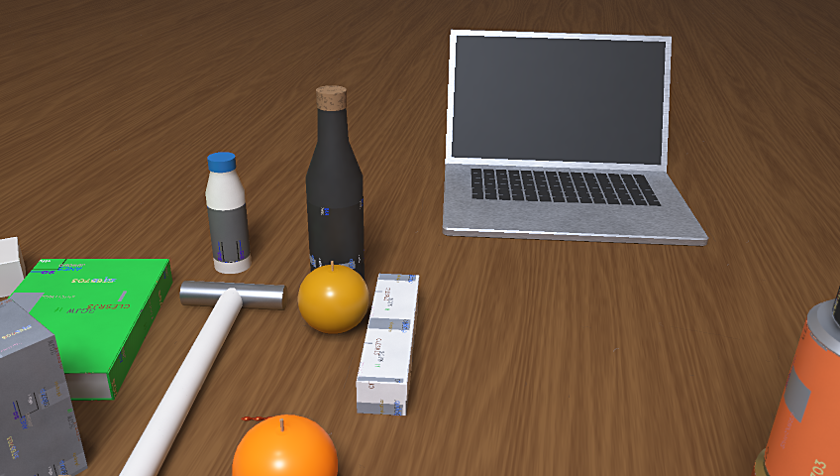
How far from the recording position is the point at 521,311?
2.653 ft

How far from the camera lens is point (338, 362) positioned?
2.369 feet

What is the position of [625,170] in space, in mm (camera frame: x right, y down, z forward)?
(319, -105, 1150)

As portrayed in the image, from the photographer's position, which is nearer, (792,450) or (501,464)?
(792,450)

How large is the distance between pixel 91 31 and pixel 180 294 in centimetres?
147.7

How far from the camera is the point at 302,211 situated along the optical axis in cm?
102.1

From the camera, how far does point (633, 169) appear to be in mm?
1150

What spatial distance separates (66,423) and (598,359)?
1.568 ft

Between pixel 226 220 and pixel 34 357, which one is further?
pixel 226 220

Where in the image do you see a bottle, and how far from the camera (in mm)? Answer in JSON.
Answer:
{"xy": [335, 188], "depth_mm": 753}

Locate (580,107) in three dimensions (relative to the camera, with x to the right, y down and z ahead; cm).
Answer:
(25.0, -20.3, 115.3)

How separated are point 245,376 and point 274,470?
0.656 ft

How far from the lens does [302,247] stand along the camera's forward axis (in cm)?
92.9

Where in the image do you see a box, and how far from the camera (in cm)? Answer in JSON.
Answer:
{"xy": [388, 346], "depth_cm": 68.6}

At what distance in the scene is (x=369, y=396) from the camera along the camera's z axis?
64.7cm

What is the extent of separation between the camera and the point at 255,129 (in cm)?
131.6

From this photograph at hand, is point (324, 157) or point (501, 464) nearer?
point (501, 464)

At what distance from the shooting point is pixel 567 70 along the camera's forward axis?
3.789 feet

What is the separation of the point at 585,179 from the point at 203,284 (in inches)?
23.19
